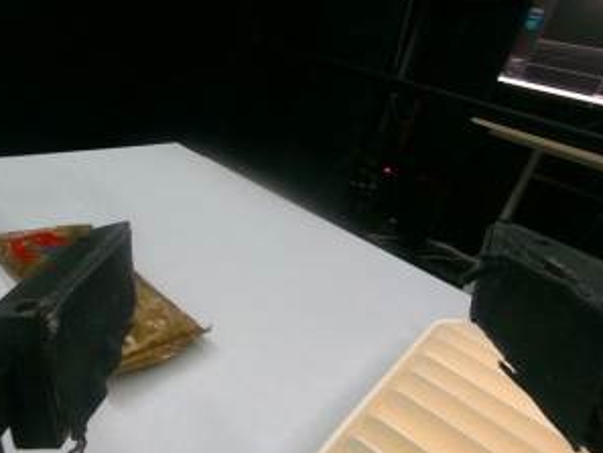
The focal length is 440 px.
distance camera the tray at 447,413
10.2 inches
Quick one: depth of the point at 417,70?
76.1 inches
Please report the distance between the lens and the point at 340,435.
9.1 inches
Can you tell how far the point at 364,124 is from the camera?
71.8 inches
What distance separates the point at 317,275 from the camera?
19.1 inches
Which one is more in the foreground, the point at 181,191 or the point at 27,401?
The point at 27,401
